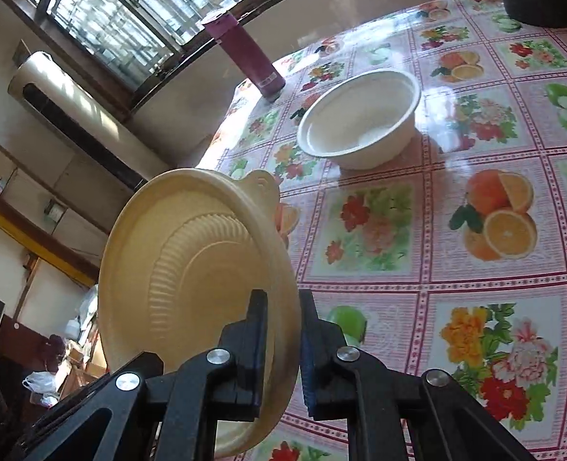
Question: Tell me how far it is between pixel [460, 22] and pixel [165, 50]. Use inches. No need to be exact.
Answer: 65 inches.

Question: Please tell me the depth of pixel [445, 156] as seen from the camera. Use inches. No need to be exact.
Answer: 10 inches.

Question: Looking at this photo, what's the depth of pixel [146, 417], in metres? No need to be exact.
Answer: 0.06 metres.

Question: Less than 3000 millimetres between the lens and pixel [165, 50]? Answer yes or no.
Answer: Yes.

